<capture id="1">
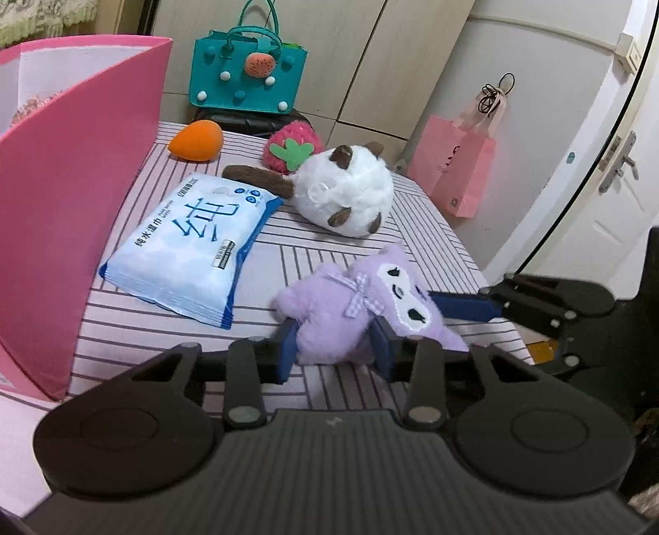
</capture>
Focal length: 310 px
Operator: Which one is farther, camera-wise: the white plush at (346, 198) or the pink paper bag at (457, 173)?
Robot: pink paper bag
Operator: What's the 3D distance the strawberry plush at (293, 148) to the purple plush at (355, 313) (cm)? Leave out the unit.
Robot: 19.9
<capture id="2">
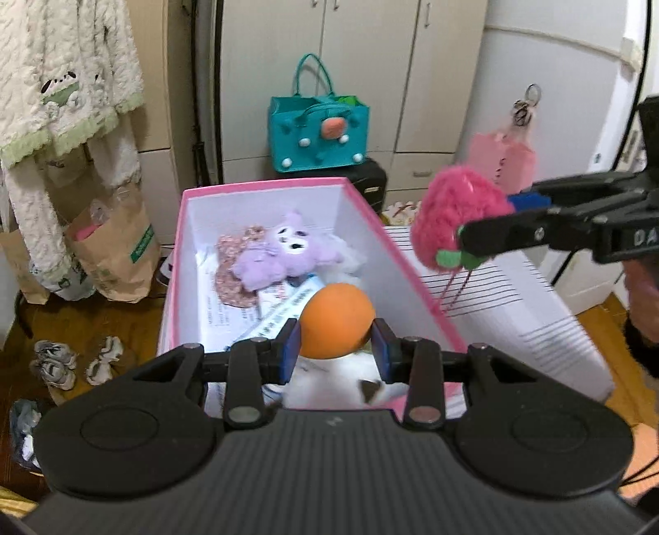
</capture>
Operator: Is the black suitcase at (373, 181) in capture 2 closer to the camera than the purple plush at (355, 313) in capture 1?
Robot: Nope
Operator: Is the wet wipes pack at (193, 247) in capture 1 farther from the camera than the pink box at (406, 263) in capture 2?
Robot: Nope
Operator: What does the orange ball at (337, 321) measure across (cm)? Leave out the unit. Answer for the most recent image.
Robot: 3.7
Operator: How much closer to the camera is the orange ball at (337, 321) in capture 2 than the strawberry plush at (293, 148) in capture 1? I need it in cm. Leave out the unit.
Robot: 14.4
